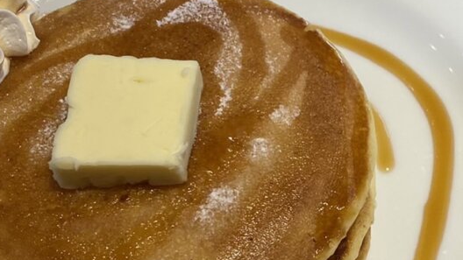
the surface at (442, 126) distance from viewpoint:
35.9 cm
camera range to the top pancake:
30.2 cm
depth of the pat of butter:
30.5 cm
